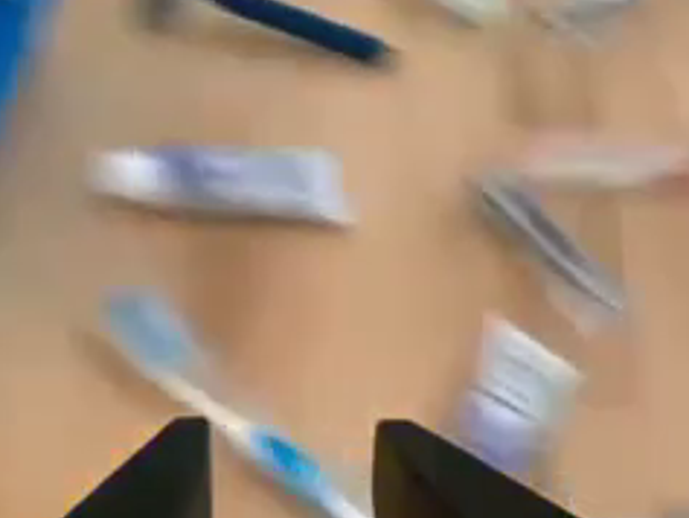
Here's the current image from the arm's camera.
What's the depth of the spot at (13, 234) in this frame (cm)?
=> 31.7 cm.
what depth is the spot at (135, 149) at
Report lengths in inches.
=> The depth is 14.1 in.
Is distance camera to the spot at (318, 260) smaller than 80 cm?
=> yes
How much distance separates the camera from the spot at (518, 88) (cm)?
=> It's roughly 47.0 cm from the lens.
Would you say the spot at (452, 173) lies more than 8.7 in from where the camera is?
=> yes
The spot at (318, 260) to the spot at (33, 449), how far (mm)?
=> ~134 mm
